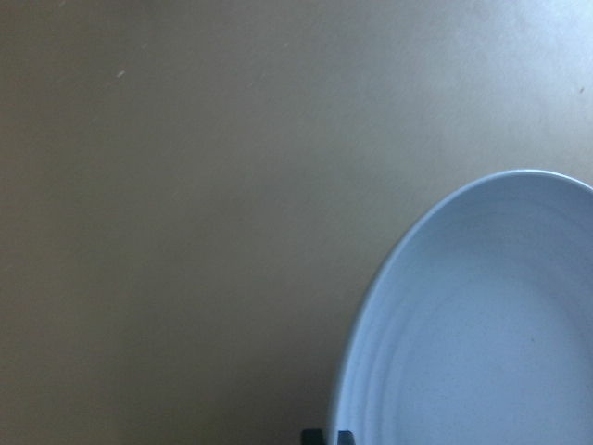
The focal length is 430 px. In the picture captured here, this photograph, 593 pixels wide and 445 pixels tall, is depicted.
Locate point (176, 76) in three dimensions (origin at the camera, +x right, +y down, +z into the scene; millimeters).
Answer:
(-58, -71, 207)

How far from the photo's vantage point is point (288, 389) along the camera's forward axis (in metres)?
0.202

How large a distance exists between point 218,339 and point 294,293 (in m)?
0.042

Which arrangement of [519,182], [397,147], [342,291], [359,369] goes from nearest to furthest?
[359,369], [519,182], [342,291], [397,147]

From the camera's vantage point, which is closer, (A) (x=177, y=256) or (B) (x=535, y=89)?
(A) (x=177, y=256)

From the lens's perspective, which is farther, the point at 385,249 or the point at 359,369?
the point at 385,249

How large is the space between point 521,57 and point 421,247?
20.2 centimetres

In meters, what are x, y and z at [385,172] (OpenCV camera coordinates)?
(0.050, -0.029, 0.242)

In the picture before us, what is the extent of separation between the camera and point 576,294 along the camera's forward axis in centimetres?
21.3

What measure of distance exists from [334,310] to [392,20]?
0.178m

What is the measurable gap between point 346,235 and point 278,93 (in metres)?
0.082

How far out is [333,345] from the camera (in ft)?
0.702

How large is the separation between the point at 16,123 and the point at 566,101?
34.0 centimetres

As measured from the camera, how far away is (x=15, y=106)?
0.588ft

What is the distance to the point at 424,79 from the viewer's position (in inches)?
10.40

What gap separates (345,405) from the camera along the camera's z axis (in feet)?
0.538

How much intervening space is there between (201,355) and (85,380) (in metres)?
0.046

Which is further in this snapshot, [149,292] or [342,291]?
[342,291]

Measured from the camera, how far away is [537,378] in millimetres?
204

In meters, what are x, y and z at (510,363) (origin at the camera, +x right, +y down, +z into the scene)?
(0.099, 0.064, 0.200)

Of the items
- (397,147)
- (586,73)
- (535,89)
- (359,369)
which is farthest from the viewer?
(586,73)

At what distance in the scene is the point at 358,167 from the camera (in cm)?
23.6

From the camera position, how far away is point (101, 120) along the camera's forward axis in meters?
0.191
